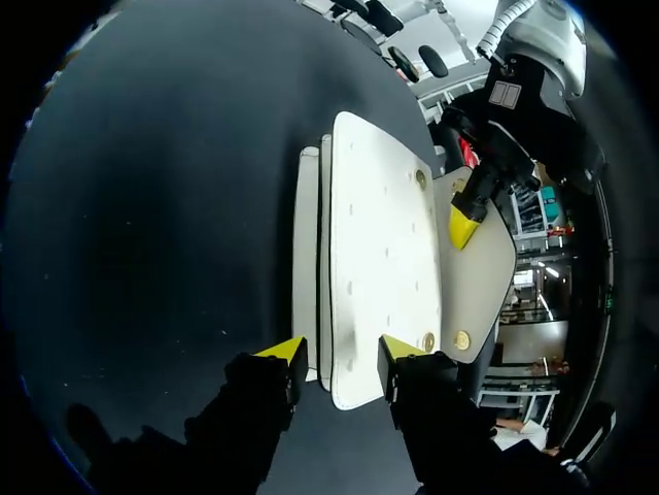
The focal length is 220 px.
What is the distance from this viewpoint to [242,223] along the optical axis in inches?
5.19

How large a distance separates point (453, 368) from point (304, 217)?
0.427ft

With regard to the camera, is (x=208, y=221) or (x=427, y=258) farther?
(x=427, y=258)

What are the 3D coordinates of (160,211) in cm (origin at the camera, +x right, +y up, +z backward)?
(-10.5, 2.5, -9.2)

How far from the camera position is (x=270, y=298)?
0.141 metres

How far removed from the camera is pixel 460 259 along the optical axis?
0.183 metres

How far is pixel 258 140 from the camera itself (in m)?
0.144

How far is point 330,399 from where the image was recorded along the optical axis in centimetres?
16.5

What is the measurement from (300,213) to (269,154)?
0.056 m

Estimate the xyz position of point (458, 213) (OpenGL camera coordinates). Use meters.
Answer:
(0.102, 0.036, -0.168)

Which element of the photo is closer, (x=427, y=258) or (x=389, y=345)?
(x=389, y=345)

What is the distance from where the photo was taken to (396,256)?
152 millimetres

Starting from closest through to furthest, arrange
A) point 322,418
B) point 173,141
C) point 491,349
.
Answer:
point 173,141
point 322,418
point 491,349

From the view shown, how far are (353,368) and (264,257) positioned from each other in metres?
0.092

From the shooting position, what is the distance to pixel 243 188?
134mm

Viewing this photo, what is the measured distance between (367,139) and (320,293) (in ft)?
0.387

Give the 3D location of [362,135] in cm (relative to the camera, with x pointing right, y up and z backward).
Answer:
(1.6, 9.1, -14.7)

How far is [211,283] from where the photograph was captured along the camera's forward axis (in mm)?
113

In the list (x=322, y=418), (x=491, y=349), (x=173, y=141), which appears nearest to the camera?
(x=173, y=141)

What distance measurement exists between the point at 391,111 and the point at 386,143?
0.241 meters

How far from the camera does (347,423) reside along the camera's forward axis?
0.175m

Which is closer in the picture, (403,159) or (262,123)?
(262,123)

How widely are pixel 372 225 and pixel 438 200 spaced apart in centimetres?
11.6
